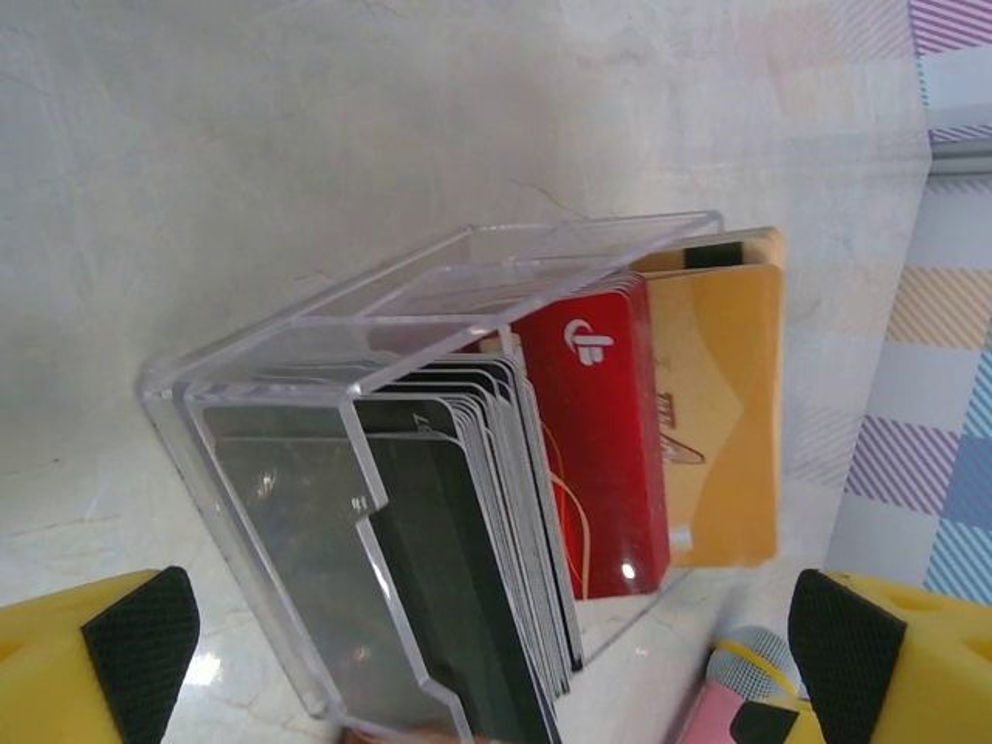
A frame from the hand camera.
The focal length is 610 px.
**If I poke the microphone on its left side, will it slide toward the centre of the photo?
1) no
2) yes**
1

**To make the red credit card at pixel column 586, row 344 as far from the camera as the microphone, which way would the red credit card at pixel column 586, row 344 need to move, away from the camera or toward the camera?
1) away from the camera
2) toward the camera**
1

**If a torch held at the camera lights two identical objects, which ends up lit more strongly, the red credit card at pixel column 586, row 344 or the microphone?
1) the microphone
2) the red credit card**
2

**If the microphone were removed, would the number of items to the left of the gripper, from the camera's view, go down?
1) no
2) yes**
1

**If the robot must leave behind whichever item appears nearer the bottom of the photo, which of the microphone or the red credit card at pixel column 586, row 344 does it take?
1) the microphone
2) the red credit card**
2

